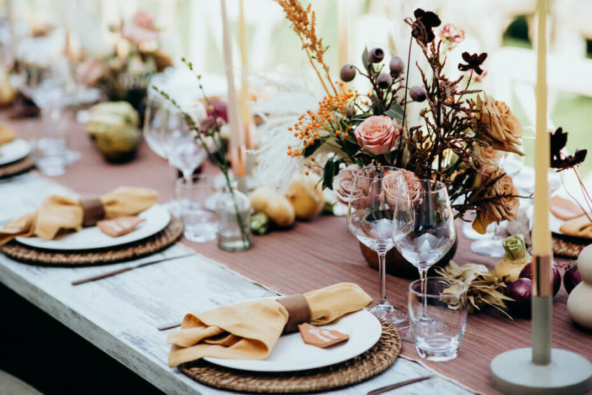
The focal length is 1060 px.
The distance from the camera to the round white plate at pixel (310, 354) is 1.34 m.
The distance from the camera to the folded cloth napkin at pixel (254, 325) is 1.37 m.
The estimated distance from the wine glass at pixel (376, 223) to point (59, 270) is 0.57 m.
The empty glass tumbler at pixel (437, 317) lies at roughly 1.33 m from the camera.
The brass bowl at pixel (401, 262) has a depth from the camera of 1.63 m.
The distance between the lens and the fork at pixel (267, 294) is 1.59 m.
